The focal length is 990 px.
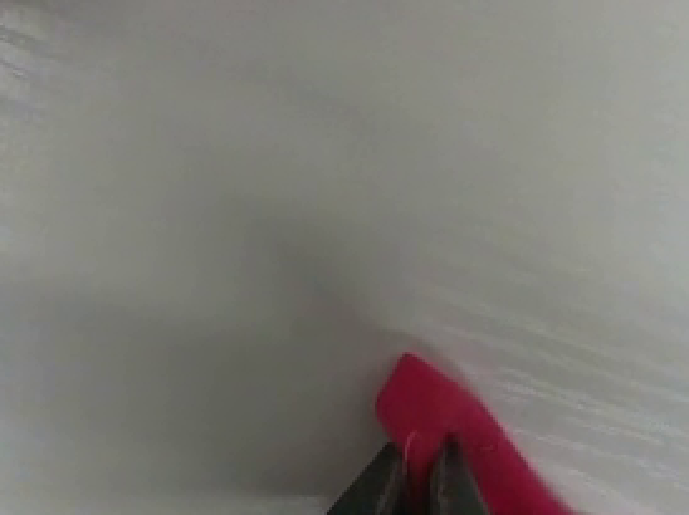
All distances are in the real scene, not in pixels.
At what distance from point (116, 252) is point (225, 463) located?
34mm

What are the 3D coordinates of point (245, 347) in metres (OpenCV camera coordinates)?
(-0.014, 0.013, 0.140)

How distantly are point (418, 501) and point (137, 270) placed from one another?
5.0cm

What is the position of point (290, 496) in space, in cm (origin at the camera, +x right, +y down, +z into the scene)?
(-0.8, 3.6, 14.7)

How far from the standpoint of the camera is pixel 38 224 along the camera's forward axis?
13.1 centimetres

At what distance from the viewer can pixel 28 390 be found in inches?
5.34

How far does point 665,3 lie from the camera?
0.456 ft

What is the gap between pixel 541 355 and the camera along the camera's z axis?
149 mm

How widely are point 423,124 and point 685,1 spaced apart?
0.137ft

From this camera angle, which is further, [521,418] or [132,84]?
[521,418]

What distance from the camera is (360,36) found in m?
0.132

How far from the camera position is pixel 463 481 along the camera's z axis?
12.5 centimetres

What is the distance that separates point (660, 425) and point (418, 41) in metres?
0.073

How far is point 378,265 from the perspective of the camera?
141mm

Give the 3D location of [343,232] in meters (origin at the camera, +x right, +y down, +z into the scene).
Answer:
(0.000, -0.003, 0.139)

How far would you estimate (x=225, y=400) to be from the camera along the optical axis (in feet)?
0.463

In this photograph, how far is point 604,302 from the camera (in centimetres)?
14.9

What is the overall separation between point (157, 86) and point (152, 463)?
5.2 centimetres
